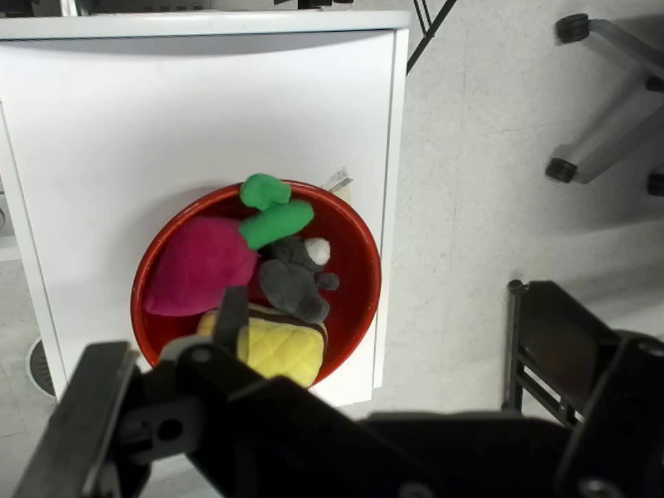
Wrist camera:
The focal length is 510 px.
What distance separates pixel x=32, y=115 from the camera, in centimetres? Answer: 27.6 centimetres
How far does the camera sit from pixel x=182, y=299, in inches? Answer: 11.5 inches
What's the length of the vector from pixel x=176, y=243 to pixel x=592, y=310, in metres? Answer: 1.840 metres
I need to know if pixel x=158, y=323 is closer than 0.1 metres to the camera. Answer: No
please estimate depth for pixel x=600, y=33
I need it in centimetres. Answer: 129.6 centimetres
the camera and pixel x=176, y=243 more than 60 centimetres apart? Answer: No
